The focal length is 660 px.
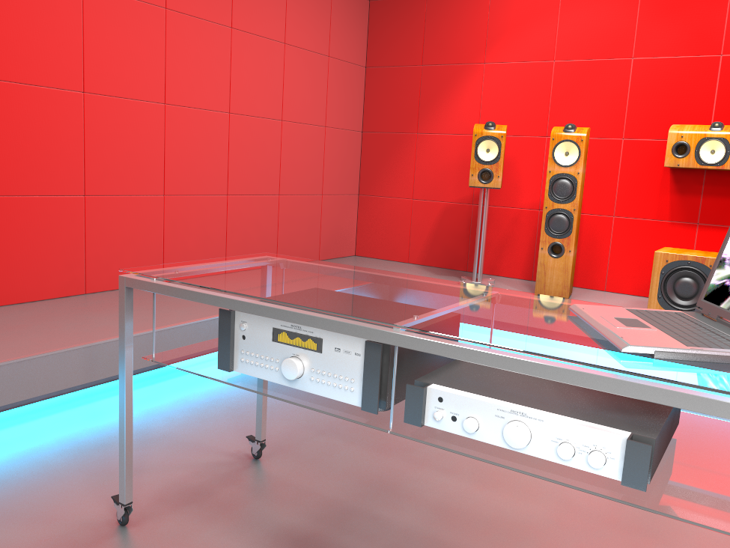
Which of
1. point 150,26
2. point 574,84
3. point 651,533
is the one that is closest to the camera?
point 651,533

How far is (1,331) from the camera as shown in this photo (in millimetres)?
2622

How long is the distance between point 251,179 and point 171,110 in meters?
0.77

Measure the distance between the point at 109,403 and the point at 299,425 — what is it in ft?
2.52

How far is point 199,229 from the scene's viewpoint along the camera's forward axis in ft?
13.1

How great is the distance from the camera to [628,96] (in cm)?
423

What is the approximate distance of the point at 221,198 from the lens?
13.5 ft

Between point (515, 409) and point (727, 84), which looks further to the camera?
point (727, 84)

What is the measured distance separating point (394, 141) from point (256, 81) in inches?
52.4

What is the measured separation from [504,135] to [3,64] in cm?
276

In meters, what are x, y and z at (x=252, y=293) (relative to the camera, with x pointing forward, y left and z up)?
(1.42, 0.24, -0.04)

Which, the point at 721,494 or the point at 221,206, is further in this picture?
the point at 221,206

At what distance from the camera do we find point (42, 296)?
3189 millimetres

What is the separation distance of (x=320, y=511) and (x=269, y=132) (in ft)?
9.92

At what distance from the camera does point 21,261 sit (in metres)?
3.08

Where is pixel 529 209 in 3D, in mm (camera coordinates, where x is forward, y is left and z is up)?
(4650, -1153, 453)

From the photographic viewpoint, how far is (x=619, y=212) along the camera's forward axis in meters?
4.33

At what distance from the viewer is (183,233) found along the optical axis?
12.7 ft

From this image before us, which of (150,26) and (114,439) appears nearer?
(114,439)

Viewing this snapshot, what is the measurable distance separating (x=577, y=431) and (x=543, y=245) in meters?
3.07

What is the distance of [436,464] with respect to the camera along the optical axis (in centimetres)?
223

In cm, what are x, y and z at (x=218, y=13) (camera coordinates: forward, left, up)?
(388, 86, 152)

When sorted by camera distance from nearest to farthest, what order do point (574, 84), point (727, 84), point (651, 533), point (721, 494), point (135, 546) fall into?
point (721, 494) → point (135, 546) → point (651, 533) → point (727, 84) → point (574, 84)
